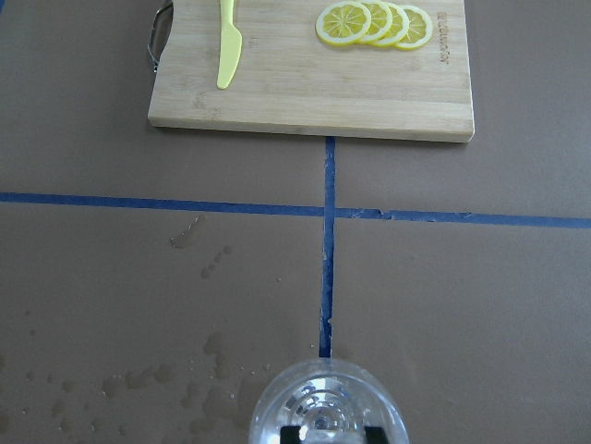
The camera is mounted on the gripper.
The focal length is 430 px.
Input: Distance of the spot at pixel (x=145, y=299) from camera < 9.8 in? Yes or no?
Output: No.
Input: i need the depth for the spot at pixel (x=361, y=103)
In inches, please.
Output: 17.2 in.
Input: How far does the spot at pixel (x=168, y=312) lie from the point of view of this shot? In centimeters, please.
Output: 38.4 cm.
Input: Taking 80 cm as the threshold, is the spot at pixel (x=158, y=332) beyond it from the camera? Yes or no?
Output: No.
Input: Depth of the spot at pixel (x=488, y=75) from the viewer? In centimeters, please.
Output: 46.6 cm.
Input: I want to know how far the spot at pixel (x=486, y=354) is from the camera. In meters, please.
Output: 0.370 m.
